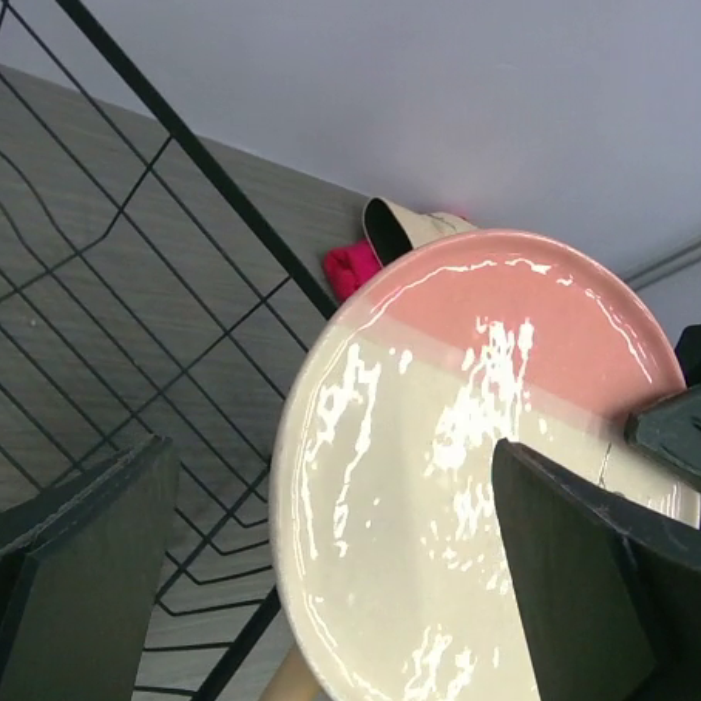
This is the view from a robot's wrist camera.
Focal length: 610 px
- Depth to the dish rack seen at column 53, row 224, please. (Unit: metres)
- 0.458 m
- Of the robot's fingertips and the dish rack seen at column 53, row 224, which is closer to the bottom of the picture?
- the robot's fingertips
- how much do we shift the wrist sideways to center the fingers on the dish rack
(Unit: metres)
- 0.218 m left
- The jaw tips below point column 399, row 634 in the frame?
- no
